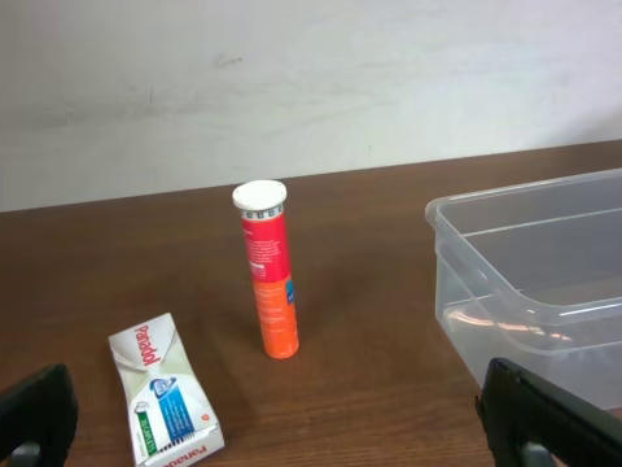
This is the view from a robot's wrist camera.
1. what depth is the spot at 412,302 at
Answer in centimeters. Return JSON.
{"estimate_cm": 37.2}
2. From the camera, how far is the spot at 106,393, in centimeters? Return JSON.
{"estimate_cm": 30.4}
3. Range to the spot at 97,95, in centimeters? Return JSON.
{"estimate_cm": 55.2}
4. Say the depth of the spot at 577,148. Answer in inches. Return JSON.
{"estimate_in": 25.4}
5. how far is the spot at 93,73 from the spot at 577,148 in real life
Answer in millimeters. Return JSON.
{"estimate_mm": 695}
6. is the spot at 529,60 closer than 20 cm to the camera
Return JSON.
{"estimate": false}
